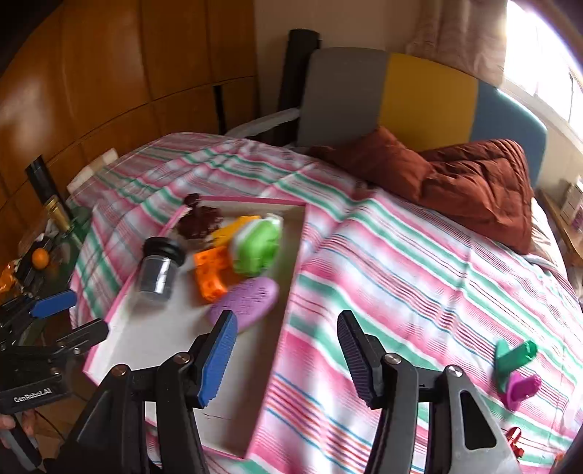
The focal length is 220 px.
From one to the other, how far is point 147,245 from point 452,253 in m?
0.424

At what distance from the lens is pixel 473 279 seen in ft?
0.804

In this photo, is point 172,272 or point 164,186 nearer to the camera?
point 172,272

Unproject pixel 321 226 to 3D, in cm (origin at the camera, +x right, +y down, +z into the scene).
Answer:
(5.0, -4.0, 31.6)

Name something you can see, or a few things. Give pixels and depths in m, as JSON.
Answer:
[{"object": "black lid", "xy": [164, 249], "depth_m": 0.224}, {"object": "rust-brown quilt", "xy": [455, 179], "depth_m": 0.310}]

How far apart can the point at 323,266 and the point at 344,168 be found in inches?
10.03

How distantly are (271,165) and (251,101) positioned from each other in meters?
1.111

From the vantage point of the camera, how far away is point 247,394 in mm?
166

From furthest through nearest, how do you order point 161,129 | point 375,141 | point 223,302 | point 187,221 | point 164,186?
point 161,129 > point 164,186 > point 375,141 > point 187,221 > point 223,302

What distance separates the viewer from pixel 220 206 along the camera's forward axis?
12.82 inches

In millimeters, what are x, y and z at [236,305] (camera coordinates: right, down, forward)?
(-46, 46, 198)

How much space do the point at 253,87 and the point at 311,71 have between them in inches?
21.63

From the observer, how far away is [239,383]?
0.174 metres

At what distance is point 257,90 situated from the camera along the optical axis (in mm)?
1176

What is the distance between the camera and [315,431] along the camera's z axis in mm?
135

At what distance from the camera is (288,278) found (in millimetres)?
250

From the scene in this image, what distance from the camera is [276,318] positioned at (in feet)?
0.715
